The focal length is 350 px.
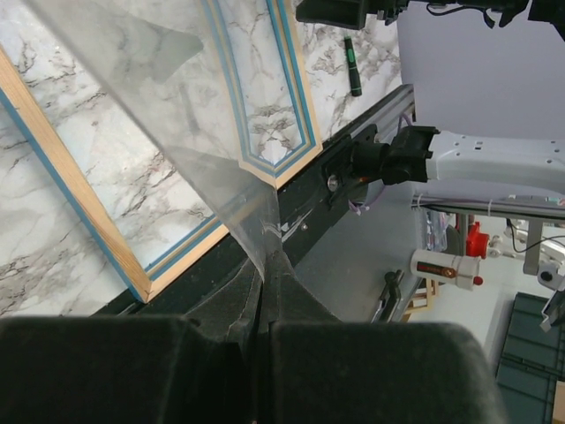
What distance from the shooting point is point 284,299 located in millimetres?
91

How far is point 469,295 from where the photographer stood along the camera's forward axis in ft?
8.805

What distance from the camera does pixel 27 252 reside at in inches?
10.60

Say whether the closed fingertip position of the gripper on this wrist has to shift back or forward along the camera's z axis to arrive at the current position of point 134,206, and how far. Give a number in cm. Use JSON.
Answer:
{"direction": "forward", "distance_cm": 18.3}

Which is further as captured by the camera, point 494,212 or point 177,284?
point 494,212

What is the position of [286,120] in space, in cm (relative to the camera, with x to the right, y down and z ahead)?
(0.2, -13.5, 48.8)

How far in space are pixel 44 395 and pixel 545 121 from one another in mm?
869

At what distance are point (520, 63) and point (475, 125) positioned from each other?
0.478 ft

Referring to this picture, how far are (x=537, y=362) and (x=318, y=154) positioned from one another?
247.2 centimetres

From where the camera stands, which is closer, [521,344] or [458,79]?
[458,79]

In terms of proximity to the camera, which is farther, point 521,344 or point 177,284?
point 521,344

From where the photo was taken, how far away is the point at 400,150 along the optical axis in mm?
544

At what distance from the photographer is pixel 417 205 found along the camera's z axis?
92.5cm

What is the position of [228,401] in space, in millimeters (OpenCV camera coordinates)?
(-10, 32, 59)

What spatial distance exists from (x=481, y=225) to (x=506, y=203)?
81.4 cm

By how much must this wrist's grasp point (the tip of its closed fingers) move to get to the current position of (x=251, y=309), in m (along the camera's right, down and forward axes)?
(-0.002, 0.004, -0.065)

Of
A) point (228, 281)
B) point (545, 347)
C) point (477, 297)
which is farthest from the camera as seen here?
point (477, 297)

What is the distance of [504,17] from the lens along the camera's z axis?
324 millimetres

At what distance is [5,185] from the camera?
0.253 metres

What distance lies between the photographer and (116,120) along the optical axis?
30.7 centimetres

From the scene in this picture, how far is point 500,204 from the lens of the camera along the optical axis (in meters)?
0.805

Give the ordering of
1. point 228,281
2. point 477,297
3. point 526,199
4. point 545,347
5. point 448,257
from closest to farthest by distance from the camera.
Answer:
point 228,281, point 526,199, point 448,257, point 545,347, point 477,297

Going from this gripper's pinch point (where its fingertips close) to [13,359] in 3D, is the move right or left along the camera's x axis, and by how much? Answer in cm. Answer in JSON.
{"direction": "left", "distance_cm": 1.9}

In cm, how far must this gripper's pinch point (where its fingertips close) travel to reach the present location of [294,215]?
38.4

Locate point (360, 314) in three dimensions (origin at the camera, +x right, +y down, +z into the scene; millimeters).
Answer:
(167, 216, 762)

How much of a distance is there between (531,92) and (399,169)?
0.365 m

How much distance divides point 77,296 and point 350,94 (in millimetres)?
516
